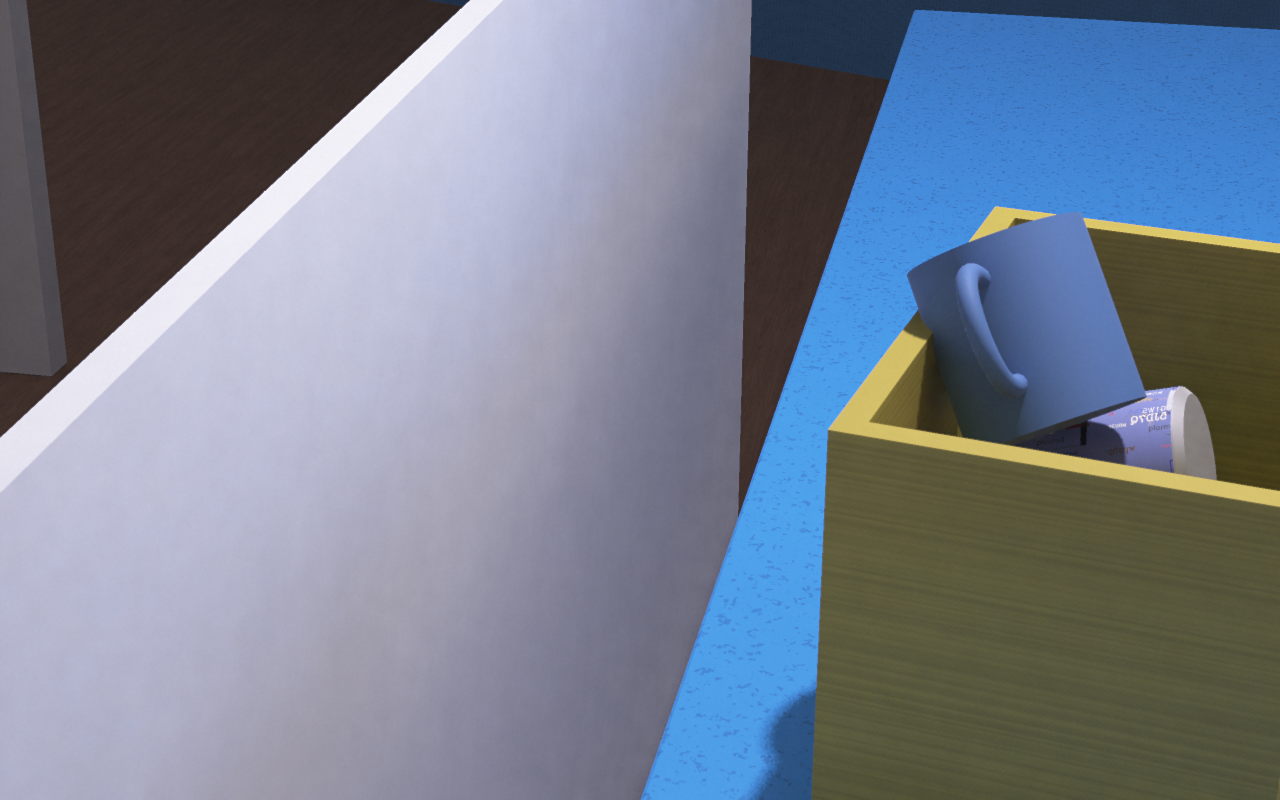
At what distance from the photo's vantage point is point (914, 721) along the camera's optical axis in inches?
38.14

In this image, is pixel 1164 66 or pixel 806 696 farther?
pixel 1164 66

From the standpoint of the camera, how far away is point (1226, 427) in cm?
116.7

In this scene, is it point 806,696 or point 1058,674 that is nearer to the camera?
point 1058,674

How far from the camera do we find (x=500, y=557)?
1.513 m

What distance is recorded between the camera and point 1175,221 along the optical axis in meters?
1.803

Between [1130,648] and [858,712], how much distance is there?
12.8cm

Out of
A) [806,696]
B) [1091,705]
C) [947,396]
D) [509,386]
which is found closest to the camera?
[1091,705]

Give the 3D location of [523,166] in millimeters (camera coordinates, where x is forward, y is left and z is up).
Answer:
(1480, 78, 156)

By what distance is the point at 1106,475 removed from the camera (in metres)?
0.890

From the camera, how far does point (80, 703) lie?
853 mm

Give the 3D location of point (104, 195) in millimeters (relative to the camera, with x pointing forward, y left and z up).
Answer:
(4403, 1066, 407)

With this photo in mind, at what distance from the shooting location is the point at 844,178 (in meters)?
4.519

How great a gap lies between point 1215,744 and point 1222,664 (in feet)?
0.126

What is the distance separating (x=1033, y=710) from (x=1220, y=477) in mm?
289

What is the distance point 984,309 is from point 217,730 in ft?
1.299

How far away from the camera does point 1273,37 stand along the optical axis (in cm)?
231.3

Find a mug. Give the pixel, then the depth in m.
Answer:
[1026, 331], 0.991 m
